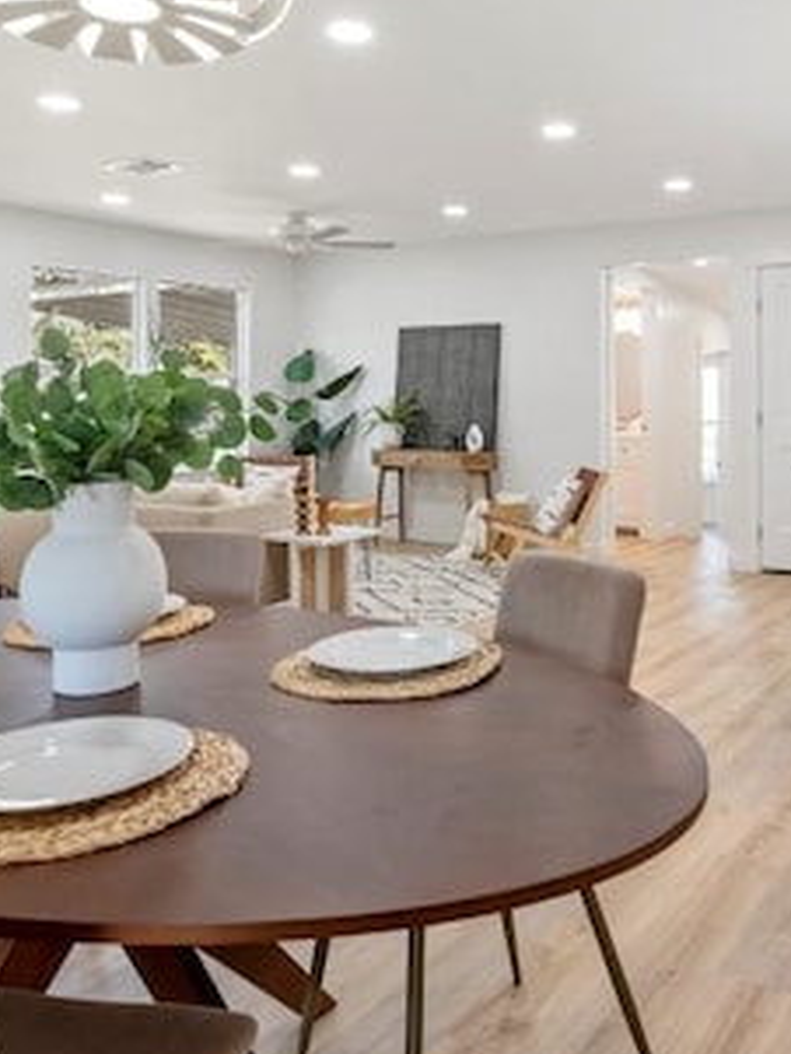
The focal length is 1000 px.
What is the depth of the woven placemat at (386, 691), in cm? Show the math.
Endpoints: (270, 680), (498, 670)
True span ≈ 35.0 cm
Span in the image = sqrt((498 - 270)^2 + (680 - 670)^2) = 228 px
Depth = focal length * true span / span in the image = 1000 * 35.0 / 228 = 153.5 cm
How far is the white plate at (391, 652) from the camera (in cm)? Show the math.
Endpoints: (303, 651), (475, 651)
True span ≈ 28.3 cm
Span in the image = 475 - 303 = 172 px
Depth = focal length * true span / span in the image = 1000 * 28.3 / 172 = 164.5 cm
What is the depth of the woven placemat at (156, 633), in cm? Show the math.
Endpoints: (2, 640), (214, 620)
True span ≈ 40.4 cm
Span in the image = sqrt((214 - 2)^2 + (640 - 620)^2) = 213 px
Depth = focal length * true span / span in the image = 1000 * 40.4 / 213 = 189.7 cm
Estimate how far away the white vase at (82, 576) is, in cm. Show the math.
Endpoints: (93, 482), (93, 697)
True span ≈ 32.5 cm
Span in the image = 697 - 482 = 215 px
Depth = focal length * true span / span in the image = 1000 * 32.5 / 215 = 151.2 cm
